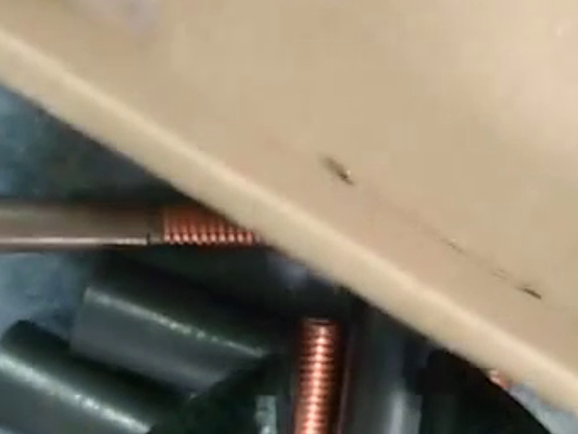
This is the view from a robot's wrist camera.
Check whether the cardboard box @ [351, 29] lies at a greater depth than the spot at pixel [341, 229].

Yep.

In three-dimensional space, how far apart are the sleeve @ [377, 419] and the spot at pixel [133, 43]? No need to be exact. Write numbers in words.

Seven centimetres.

Checking: how far is the sleeve @ [377, 419] from my camera right now? No need to be exact. Write numbers in words.

Twelve centimetres.

